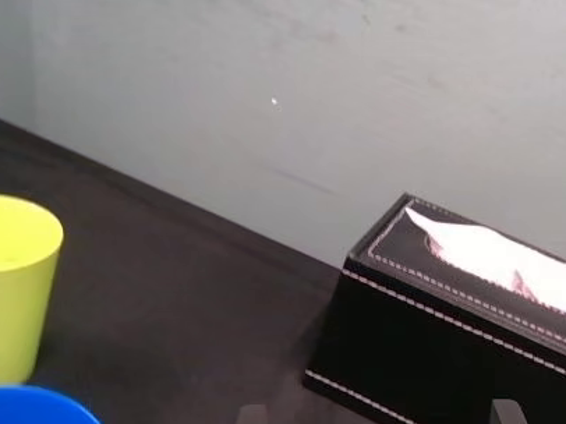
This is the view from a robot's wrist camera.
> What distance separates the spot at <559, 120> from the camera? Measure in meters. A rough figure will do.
0.58 m from the camera.
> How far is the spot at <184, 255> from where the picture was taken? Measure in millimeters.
428 mm.
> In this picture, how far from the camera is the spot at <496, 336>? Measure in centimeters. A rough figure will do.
Roughly 26 cm.
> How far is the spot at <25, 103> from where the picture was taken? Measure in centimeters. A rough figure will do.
That's 92 cm.
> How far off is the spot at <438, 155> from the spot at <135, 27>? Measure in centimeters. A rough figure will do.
I get 45 cm.
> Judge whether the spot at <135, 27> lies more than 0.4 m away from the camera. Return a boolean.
True
